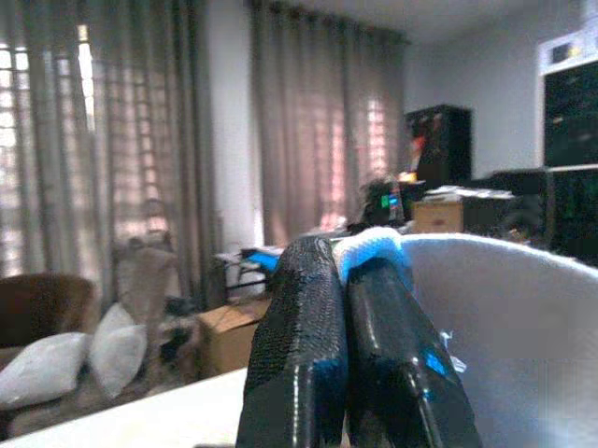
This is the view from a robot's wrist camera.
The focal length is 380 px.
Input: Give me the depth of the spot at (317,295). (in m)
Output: 0.067 m
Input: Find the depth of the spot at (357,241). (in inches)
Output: 3.3 in
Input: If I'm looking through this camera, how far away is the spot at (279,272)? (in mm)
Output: 77 mm
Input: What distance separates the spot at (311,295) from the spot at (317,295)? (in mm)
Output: 1 mm
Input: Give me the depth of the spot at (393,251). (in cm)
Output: 8.4 cm
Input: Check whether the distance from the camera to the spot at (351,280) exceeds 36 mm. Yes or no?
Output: Yes
